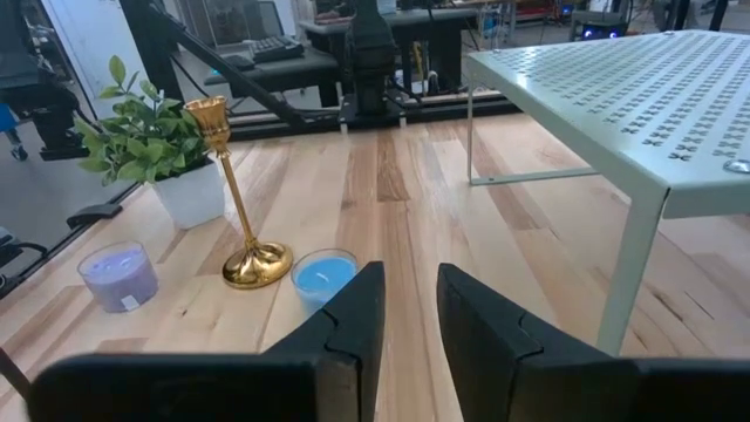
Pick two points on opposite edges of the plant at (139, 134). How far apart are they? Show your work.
Physical size ≈ 10.4 cm
Edges: (104, 184), (167, 98)
Size in pixels = √((167 − 104)² + (184 − 98)²) = 107 px
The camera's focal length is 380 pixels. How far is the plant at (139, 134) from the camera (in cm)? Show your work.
Depth = focal length × physical size ÷ size in pixels = 380 × 10.4 ÷ 107 = 36.9 cm
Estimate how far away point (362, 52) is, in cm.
62.4
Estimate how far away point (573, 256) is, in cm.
33.9
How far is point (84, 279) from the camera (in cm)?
32.6
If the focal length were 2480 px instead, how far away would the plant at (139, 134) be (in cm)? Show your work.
Depth = focal length × physical size ÷ size in pixels = 2480 × 10.4 ÷ 107 = 241.0 cm
